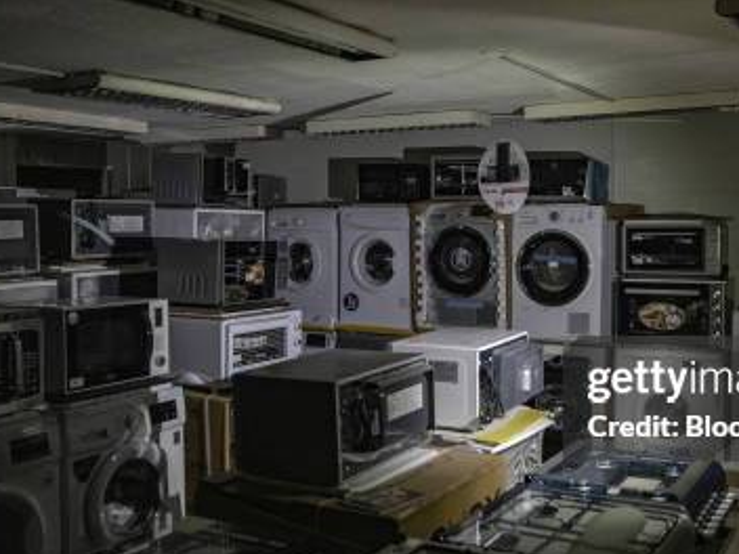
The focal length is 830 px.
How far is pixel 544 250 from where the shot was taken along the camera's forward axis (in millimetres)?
5628

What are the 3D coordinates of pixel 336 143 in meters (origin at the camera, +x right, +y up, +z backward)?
(-0.30, 1.25, -7.87)

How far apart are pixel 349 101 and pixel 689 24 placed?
2.94 metres

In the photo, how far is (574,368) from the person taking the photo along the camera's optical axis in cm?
558

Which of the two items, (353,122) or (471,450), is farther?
(353,122)

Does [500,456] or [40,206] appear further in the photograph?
[40,206]

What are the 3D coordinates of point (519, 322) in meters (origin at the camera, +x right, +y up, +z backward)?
(1.03, -0.31, -5.67)

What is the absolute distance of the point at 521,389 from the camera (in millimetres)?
3788

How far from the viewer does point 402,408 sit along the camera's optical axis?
287cm

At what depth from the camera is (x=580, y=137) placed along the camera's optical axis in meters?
6.58

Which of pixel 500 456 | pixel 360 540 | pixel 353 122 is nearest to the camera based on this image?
pixel 360 540

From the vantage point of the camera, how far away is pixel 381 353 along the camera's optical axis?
10.1ft

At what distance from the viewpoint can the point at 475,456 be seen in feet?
9.70

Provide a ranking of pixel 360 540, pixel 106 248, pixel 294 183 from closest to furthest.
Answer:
1. pixel 360 540
2. pixel 106 248
3. pixel 294 183

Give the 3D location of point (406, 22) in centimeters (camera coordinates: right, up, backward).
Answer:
(16, 108, -350)

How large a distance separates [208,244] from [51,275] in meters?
0.91

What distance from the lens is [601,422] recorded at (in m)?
5.66

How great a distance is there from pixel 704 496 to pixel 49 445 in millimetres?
2659

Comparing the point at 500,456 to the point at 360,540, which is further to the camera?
the point at 500,456

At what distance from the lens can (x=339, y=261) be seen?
6.40m

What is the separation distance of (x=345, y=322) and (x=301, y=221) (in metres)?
0.87

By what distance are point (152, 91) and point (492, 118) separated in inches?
113

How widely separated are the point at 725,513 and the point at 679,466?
0.76 feet
